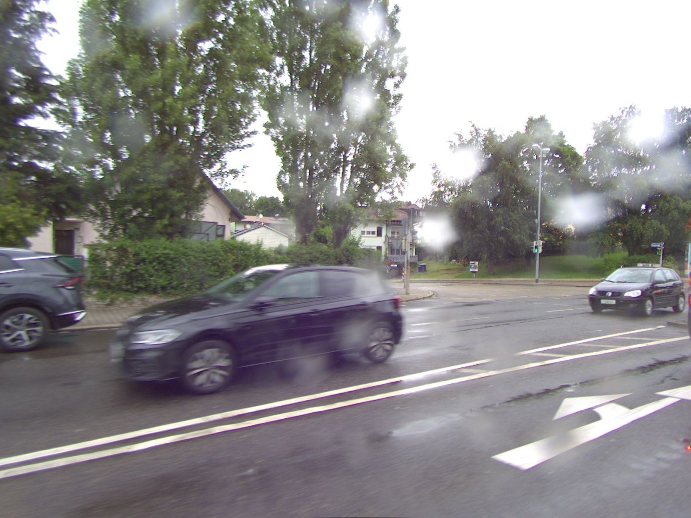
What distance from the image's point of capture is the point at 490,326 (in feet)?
31.0

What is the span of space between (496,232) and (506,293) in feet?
90.0

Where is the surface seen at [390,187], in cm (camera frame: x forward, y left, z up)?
(2092, -225, 336)

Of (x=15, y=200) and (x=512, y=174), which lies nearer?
(x=15, y=200)

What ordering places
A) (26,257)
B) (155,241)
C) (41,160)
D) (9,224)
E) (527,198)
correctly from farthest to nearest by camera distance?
(527,198)
(41,160)
(155,241)
(9,224)
(26,257)

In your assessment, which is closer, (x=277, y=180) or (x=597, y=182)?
(x=277, y=180)

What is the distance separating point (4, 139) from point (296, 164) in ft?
30.4

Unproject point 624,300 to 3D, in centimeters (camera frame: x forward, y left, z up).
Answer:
(1270, -859, -123)

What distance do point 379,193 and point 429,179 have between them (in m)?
31.0

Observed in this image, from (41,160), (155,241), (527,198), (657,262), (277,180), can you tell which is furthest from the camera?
(527,198)

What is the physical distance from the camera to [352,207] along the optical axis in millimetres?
15732

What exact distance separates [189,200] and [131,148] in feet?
8.32

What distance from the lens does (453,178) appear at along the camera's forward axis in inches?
1905

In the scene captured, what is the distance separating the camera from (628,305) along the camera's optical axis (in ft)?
41.5

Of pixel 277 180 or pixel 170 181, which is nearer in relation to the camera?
pixel 170 181

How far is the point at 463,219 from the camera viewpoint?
44.1 meters

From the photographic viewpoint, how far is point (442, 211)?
45.2 meters

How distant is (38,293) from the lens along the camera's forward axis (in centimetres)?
715

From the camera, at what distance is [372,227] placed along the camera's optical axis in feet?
203

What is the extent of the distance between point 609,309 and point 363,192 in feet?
31.1

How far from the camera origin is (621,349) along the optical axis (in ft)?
23.2

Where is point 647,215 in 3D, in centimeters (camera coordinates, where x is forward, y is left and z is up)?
(4060, -2972, 412)

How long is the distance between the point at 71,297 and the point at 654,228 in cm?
4705
